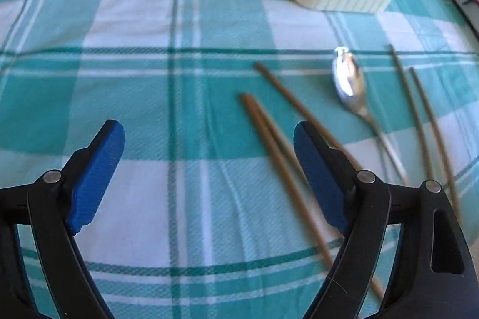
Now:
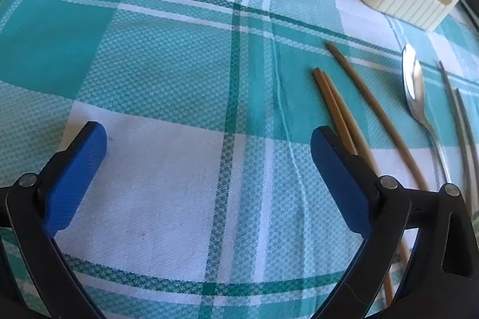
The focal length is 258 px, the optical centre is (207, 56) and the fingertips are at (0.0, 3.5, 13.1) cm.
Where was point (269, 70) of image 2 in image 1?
[200, 103]
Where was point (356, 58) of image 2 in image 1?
[288, 70]
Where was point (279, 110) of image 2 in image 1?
[211, 136]
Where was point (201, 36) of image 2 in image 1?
[143, 86]
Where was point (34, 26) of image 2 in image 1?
[21, 103]
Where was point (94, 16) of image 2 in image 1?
[62, 86]
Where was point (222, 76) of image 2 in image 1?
[162, 117]
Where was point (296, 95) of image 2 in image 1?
[225, 120]
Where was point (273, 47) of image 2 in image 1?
[204, 81]
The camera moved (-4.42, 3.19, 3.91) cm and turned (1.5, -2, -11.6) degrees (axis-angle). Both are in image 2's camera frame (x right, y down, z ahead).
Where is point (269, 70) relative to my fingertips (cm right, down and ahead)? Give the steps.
Match in image 1: (200, 103)
Lens distortion: small
Without the rotation = (200, 103) rotated by (-1.5, 2, 11.6) degrees = (199, 108)
Shift in x = 199 − 269 = -70 px
Pixels from centre = 199 − 207 = -8 px
Depth = (focal length × move right − pixels from centre × move ahead) ÷ shift = (258 × (-4.42) − (-8) × 3.91) ÷ (-70) = (-1140.36 − (-31.28)) ÷ (-70) = -1109.08 ÷ (-70) = 15.8 cm
Right of the camera = (x − centre x) × depth ÷ focal length = (269 − 207) × 15.8 ÷ 258 = 3.8 cm
Down from the camera = (y − centre y) × depth ÷ focal length = (70 − 56) × 15.8 ÷ 258 = 0.9 cm
From the fingertips = (right, down, depth) − fingertips = (3.8, 0.9, 15.8) − (0.0, 3.5, 13.1) = (3.8, -2.6, 2.7) cm
Is that point where the fingertips would close? no
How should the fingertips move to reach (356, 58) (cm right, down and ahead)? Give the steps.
Match in image 1: (288, 70)
Lens distortion: too large to triangulate
Estimated depth ≈ 18.2 cm
Right of the camera ≈ 12.0 cm
Down from the camera ≈ 0.2 cm
From the fingertips = (right, down, depth) − fingertips = (12.0, 0.2, 18.2) − (0.0, 3.5, 13.1) = (12.0, -3.3, 5.1) cm
Is that point where the fingertips would close? no
